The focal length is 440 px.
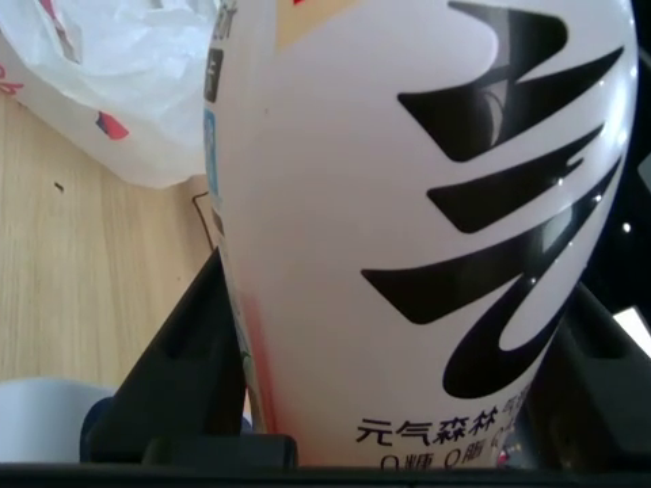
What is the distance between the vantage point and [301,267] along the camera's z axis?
0.063m

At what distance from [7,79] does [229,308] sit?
195 millimetres

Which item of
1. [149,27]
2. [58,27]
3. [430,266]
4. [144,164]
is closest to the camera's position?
[430,266]

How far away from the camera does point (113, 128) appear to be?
9.73 inches

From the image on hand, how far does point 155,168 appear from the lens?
0.300 meters

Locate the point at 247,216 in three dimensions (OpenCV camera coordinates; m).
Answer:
(-0.011, -0.004, 0.063)

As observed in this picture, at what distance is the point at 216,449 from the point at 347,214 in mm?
38

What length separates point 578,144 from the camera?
0.058 meters

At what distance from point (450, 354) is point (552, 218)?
2.5 cm

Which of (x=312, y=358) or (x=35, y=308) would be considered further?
(x=35, y=308)

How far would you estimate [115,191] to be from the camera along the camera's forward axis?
30.2 cm

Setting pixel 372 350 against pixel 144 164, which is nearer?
pixel 372 350

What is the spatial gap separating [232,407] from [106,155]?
24.3 centimetres

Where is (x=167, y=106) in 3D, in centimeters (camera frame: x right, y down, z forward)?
(-7.4, -6.5, 21.4)

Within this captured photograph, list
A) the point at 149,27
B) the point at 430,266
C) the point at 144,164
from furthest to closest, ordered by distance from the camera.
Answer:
1. the point at 144,164
2. the point at 149,27
3. the point at 430,266

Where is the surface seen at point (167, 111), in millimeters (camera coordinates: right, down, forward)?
(-74, -62, 215)

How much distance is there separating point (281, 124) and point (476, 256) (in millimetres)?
32

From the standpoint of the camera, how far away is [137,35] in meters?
0.221

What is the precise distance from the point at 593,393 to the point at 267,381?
5.4cm

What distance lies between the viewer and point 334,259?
6.1cm

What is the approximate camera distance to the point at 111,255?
26.5 centimetres

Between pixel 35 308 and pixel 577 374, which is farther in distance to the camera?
pixel 35 308

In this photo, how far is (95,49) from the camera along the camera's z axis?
19.3cm
